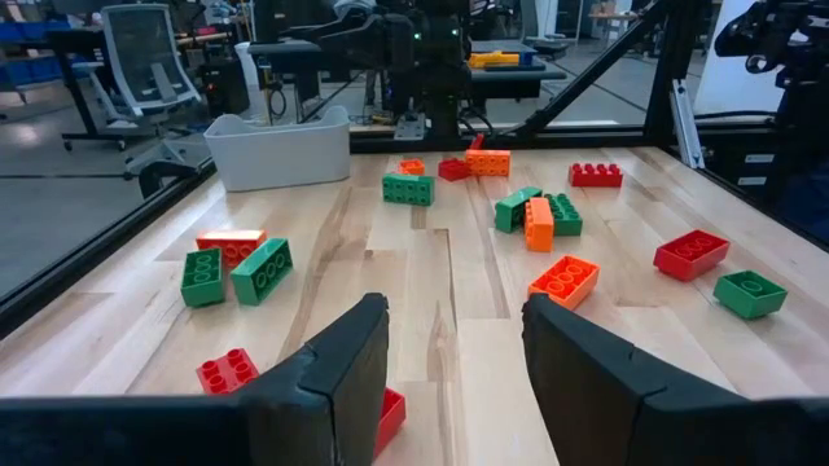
Measured in 3D, the distance from the small green block at [202, 278] to the red block at [689, 256] is 42cm.
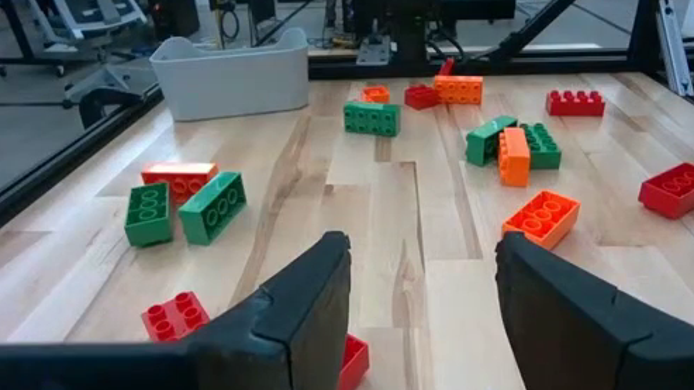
Measured in 3D, the distance from the small green block at [148, 228] to the red block at [677, 192] is 42cm.
